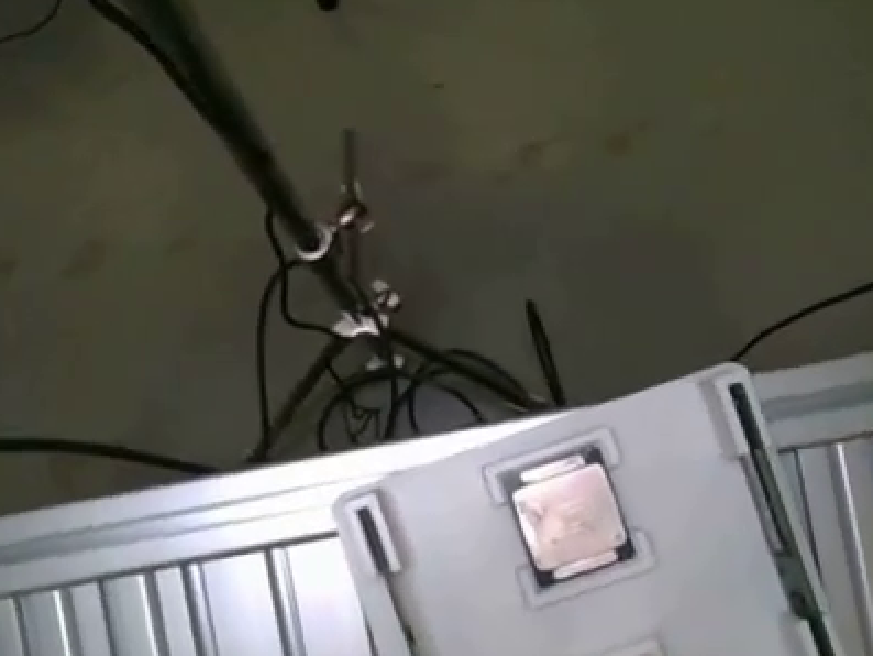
### Would you mind estimating how wide the processor chip @ [564, 498] is? Tell me briefly.
The width across the processor chip @ [564, 498] works out to 43 mm.

